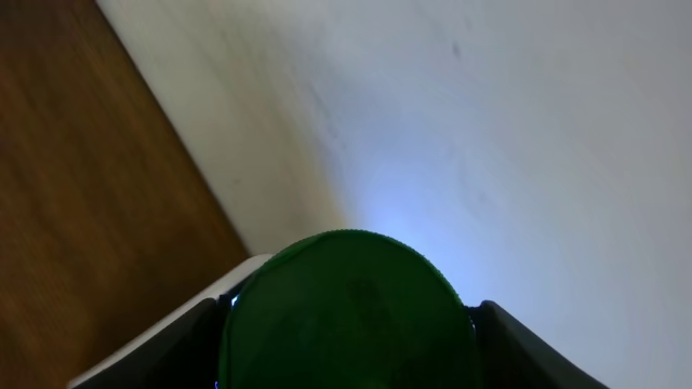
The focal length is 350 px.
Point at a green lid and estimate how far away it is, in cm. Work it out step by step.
Location: (349, 319)
Edges: (232, 309), (464, 308)
Apparent span = √((464 - 232)² + (309 - 308)²) = 232 px
Actual span ≈ 5.4 cm
Distance = focal length · actual span / apparent span = 350 · 5.4 / 232 = 8.1 cm
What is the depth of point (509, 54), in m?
0.144
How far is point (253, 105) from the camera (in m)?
0.241
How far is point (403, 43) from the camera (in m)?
0.168
